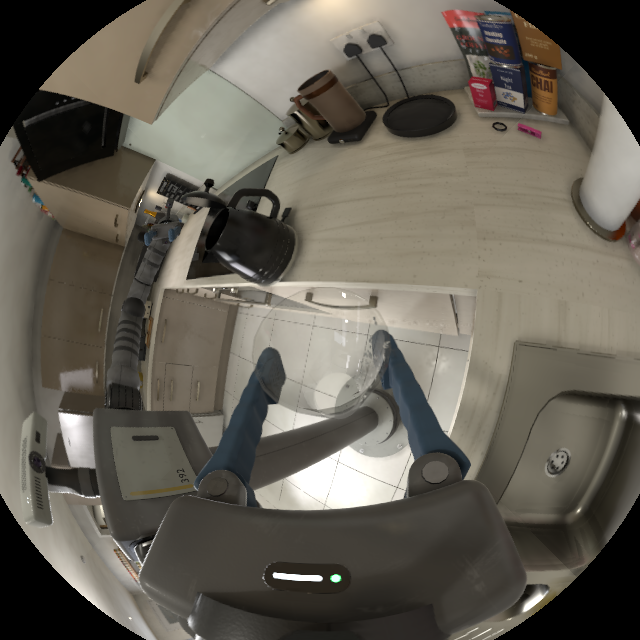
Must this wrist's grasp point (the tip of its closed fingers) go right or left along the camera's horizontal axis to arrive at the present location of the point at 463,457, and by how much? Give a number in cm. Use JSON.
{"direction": "right", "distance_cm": 4.5}

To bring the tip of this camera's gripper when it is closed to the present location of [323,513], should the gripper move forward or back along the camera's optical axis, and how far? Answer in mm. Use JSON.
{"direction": "back", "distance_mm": 133}

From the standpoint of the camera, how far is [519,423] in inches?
7.27

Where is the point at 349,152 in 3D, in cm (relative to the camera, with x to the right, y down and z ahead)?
(7.9, -44.6, 46.3)

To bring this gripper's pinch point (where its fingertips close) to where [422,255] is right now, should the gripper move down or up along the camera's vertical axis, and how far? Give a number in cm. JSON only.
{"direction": "up", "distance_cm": 13.6}

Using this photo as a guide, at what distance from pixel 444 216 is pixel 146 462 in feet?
2.31

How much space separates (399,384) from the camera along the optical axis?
0.362 ft

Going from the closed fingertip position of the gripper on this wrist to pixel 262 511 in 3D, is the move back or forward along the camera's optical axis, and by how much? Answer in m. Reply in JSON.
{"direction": "back", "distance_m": 0.131}

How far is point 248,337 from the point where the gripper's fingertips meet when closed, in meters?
2.05

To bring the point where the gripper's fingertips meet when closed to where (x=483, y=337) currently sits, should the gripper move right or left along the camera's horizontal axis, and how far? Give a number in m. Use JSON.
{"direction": "right", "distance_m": 0.222}

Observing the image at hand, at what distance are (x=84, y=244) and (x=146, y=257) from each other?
64.29 inches

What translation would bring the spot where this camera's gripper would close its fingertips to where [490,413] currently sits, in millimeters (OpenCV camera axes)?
(228, 98, 44)

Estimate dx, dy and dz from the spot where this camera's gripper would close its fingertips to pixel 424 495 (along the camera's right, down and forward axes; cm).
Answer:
(2.2, 1.6, -13.4)

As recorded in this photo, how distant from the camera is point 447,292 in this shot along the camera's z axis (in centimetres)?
31.4

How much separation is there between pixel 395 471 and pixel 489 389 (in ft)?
3.85

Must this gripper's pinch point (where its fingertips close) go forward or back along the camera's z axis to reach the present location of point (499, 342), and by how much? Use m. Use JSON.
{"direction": "forward", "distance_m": 0.056}

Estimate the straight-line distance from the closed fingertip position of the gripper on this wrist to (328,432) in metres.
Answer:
0.67

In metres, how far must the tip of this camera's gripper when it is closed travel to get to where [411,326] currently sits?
0.85

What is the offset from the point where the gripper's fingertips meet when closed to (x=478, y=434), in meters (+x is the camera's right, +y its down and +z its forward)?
(0.216, 0.129, 0.047)

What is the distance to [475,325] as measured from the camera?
0.26 m
